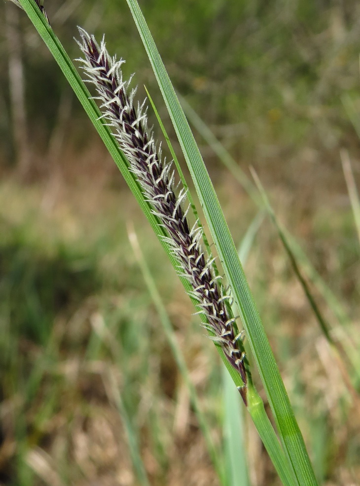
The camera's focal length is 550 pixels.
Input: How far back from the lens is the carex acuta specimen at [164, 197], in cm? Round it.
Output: Relative to the camera, the carex acuta specimen at [164, 197] sits at a depth of 7 centimetres.
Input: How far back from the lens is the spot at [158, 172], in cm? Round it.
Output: Relative to the camera, the spot at [158, 172] sits at a depth of 7 centimetres.
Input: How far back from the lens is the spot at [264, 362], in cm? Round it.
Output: Relative to the camera, the spot at [264, 362] sits at a depth of 8 centimetres.
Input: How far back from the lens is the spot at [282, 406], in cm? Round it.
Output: Relative to the camera, the spot at [282, 406] sits at a depth of 8 centimetres.
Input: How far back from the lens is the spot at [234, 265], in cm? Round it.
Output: Relative to the camera, the spot at [234, 265] sits at a depth of 8 centimetres.
